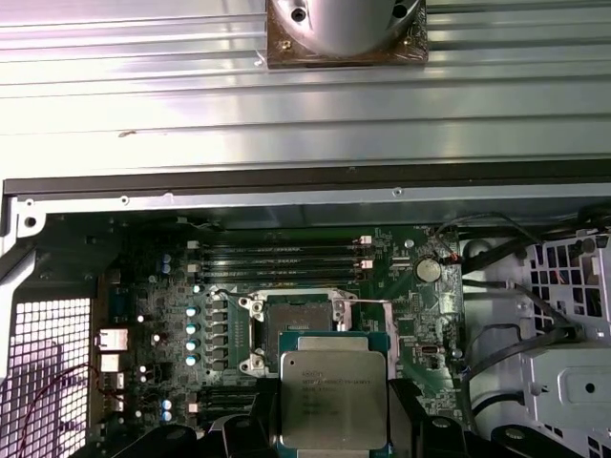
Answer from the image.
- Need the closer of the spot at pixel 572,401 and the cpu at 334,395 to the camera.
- the cpu at 334,395
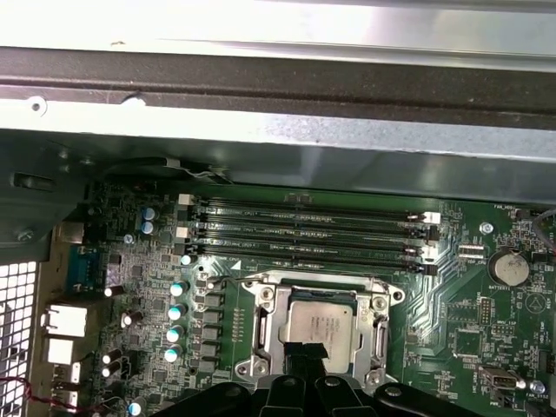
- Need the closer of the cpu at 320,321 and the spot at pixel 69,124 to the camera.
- the spot at pixel 69,124
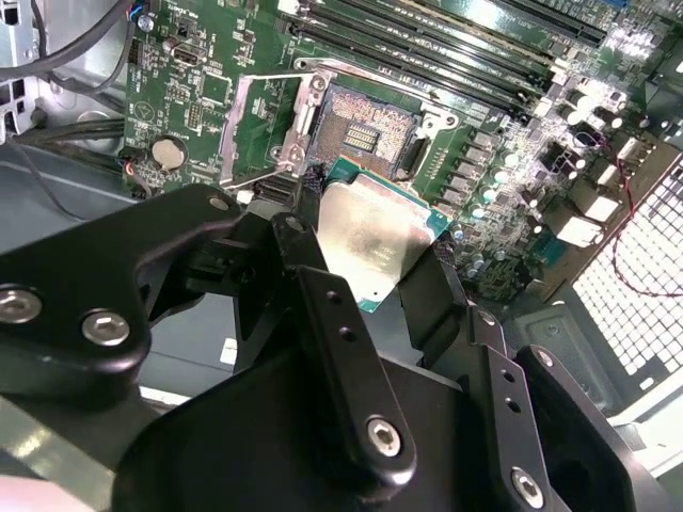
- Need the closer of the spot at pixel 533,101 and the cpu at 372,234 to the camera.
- the cpu at 372,234
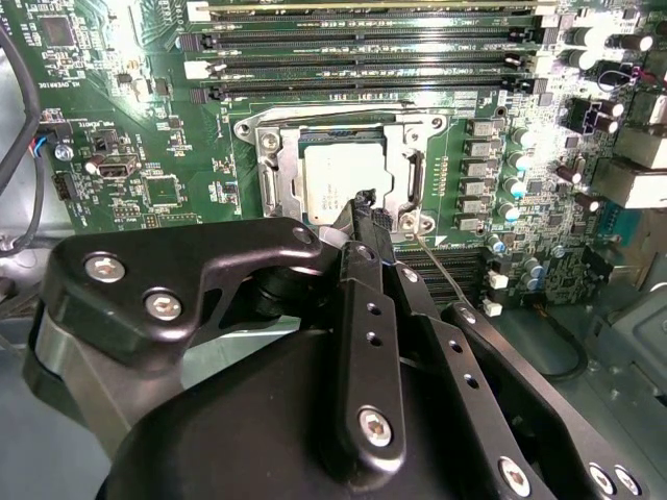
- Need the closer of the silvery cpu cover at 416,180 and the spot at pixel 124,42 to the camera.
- the spot at pixel 124,42
